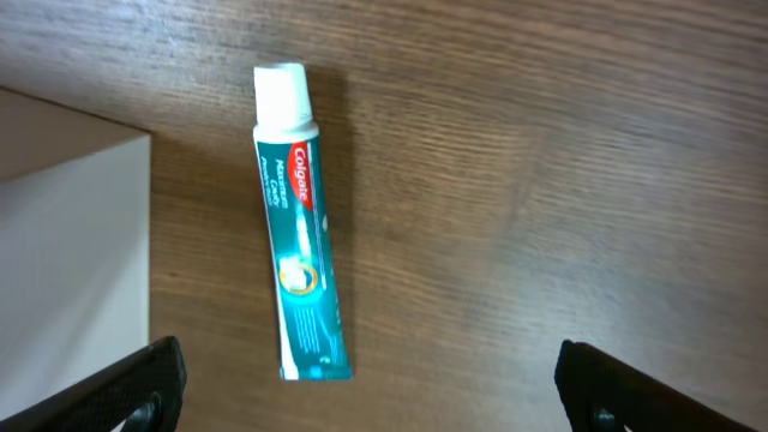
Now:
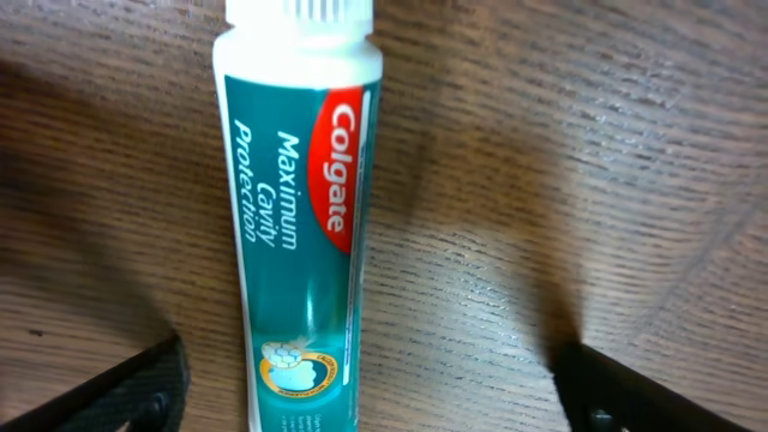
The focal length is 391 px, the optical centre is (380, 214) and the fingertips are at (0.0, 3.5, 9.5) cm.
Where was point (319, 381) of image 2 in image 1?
[309, 283]
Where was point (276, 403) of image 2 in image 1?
[289, 299]
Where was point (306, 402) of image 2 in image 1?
[304, 297]
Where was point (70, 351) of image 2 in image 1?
[188, 286]
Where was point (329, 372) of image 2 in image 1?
[313, 278]
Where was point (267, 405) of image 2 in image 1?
[285, 300]
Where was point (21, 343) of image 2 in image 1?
[165, 282]
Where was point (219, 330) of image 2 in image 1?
[262, 269]
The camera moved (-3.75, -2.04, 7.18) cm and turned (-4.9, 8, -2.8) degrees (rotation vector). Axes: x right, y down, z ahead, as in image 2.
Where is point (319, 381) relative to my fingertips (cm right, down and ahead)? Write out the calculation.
In image 1: (309, 283)
Lens distortion: small
Corrected for the turn = (309, 283) rotated by (4.9, -8, 2.8) degrees = (249, 246)
Parallax in y = 246 - 381 = -135 px
Pixels from centre = 246 - 214 = 32 px
Depth = (focal length · move down - pixels from centre · move ahead) / parallax = (391 · (-2.04) - 32 · 7.18) / (-135) = (-797.64 - 229.76) / (-135) = -1027.4 / (-135) = 7.6 cm
Right of the camera = (x - centre x) · depth / focal length = (319 - 380) · 7.6 / 391 = -1.2 cm
Down from the camera = (y - centre y) · depth / focal length = (381 - 214) · 7.6 / 391 = 3.2 cm
Offset = (right, down, depth) - fingertips = (-1.2, 3.2, 7.6) - (0.0, 3.5, 9.5) = (-1.2, -0.3, -1.9) cm
Would closing now pinch that exact spot? yes
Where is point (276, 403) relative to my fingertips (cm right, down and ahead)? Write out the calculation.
In image 1: (289, 299)
Lens distortion: small
Corrected for the turn = (289, 299) rotated by (4.9, -8, 2.8) degrees = (228, 261)
Parallax in y = 261 - 403 = -142 px
Pixels from centre = 261 - 214 = 47 px
Depth = (focal length · move down - pixels from centre · move ahead) / parallax = (391 · (-2.04) - 47 · 7.18) / (-142) = (-797.64 - 337.46) / (-142) = -1135.1 / (-142) = 8.0 cm
Right of the camera = (x - centre x) · depth / focal length = (276 - 380) · 8.0 / 391 = -2.1 cm
Down from the camera = (y - centre y) · depth / focal length = (403 - 214) · 8.0 / 391 = 3.9 cm
Offset = (right, down, depth) - fingertips = (-2.1, 3.9, 8.0) - (0.0, 3.5, 9.5) = (-2.1, 0.4, -1.5) cm
Would closing now pinch that exact spot? maybe
